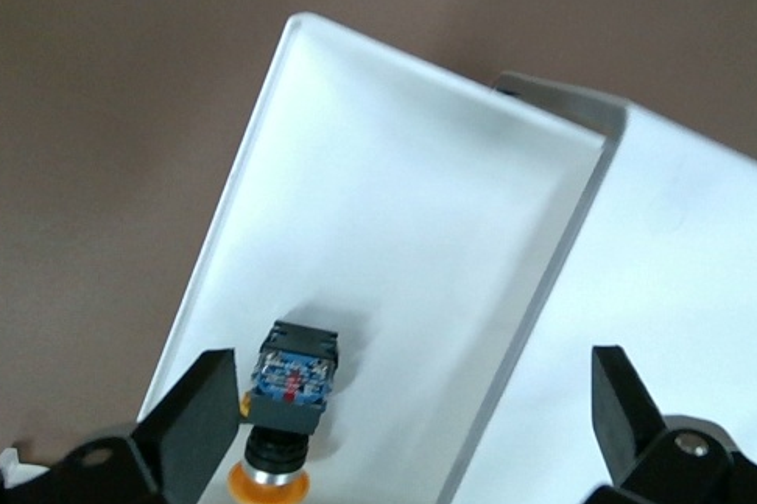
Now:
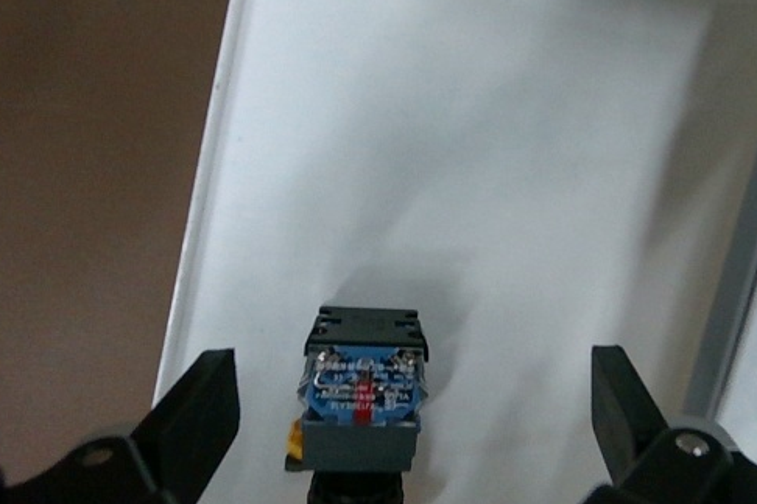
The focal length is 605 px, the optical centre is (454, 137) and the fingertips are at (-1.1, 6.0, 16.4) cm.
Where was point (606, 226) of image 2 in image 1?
[472, 297]
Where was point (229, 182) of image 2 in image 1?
[231, 234]
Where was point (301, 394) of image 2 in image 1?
[253, 377]
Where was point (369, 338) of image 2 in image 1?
[301, 349]
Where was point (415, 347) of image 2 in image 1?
[328, 360]
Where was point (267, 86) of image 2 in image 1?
[265, 178]
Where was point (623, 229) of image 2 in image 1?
[483, 300]
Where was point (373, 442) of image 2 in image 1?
[293, 414]
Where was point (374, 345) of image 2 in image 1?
[303, 354]
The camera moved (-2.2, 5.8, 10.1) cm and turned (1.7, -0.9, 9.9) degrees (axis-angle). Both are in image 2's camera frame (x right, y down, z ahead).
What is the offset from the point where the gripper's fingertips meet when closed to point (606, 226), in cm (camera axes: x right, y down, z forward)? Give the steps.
In image 1: (472, 297)
Lens distortion: small
Corrected for the turn = (472, 297) rotated by (-1.7, 0.9, -9.9) degrees = (511, 310)
Parallax in x = 511 - 606 = -95 px
Pixels from centre = 511 - 454 = 57 px
Depth = (focal length * move right - pixels from centre * move ahead) / parallax = (605 * (-2.2) - 57 * 10.1) / (-95) = (-1331 - 575.7) / (-95) = -1906.7 / (-95) = 20.1 cm
Right of the camera = (x - centre x) * depth / focal length = (606 - 454) * 20.1 / 605 = 5.0 cm
Down from the camera = (y - centre y) * depth / focal length = (226 - 137) * 20.1 / 605 = 3.0 cm
Offset = (right, down, depth) - fingertips = (5.0, 3.0, 20.1) - (-1.1, 6.0, 16.4) = (6.1, -3.0, 3.7) cm
Between the fingers? no
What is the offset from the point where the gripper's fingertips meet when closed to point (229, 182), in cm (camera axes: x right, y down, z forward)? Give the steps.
In image 1: (231, 234)
Lens distortion: small
Corrected for the turn = (231, 234) rotated by (-1.7, 0.9, -9.9) degrees = (262, 288)
Parallax in y = 288 - 182 = 106 px
Pixels from centre = 288 - 137 = 151 px
Depth = (focal length * move down - pixels from centre * move ahead) / parallax = (605 * 5.8 - 151 * 10.1) / 106 = (3509 - 1525.1) / 106 = 1983.9 / 106 = 18.7 cm
Right of the camera = (x - centre x) * depth / focal length = (229 - 454) * 18.7 / 605 = -7.0 cm
Down from the camera = (y - centre y) * depth / focal length = (182 - 137) * 18.7 / 605 = 1.4 cm
Offset = (right, down, depth) - fingertips = (-7.0, 1.4, 18.7) - (-1.1, 6.0, 16.4) = (-5.9, -4.6, 2.3) cm
Between the fingers? no
